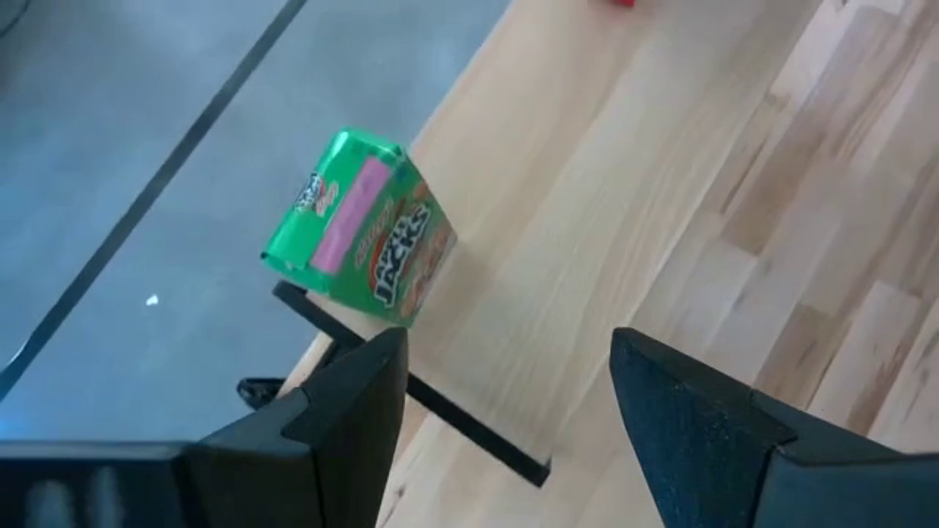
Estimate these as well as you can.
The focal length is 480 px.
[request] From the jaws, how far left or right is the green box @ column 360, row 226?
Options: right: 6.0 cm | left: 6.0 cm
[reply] left: 6.0 cm
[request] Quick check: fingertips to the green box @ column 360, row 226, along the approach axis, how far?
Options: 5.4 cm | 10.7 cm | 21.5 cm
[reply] 10.7 cm
